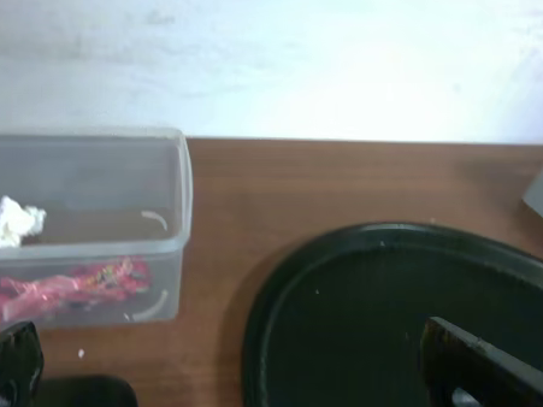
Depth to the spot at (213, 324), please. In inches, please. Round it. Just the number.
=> 13
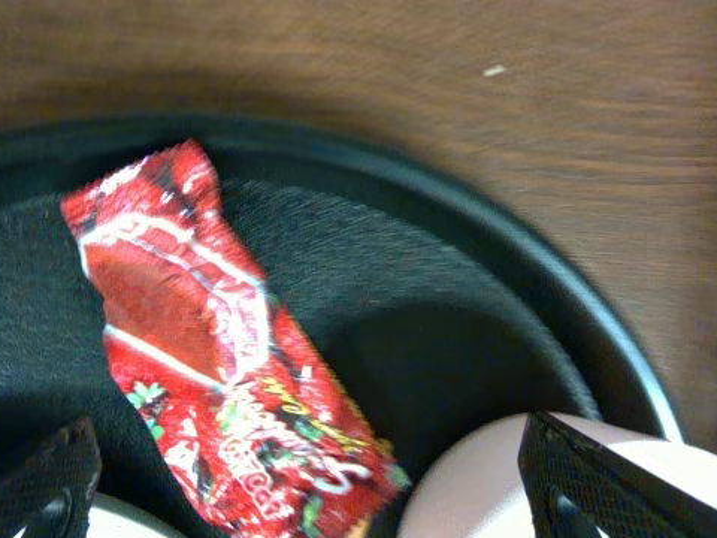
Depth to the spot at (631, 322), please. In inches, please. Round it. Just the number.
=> 8
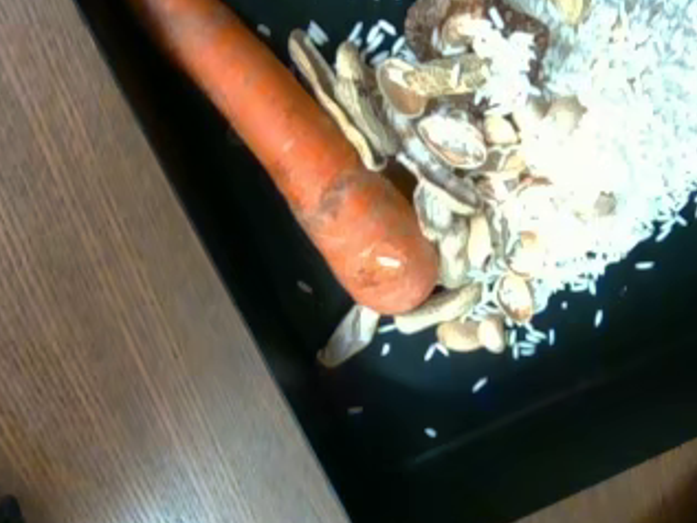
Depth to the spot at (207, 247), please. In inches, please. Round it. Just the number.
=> 8
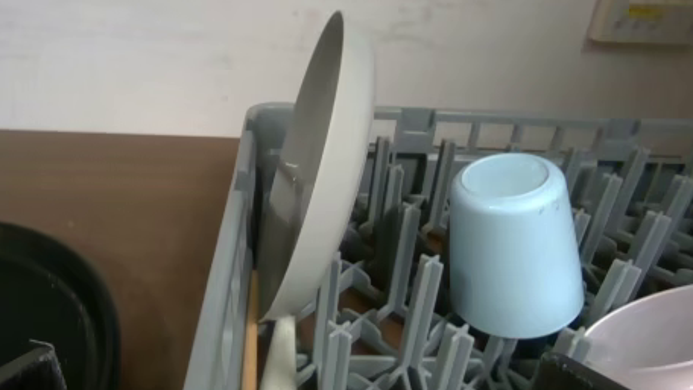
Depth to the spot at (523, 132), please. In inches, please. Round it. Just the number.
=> 19
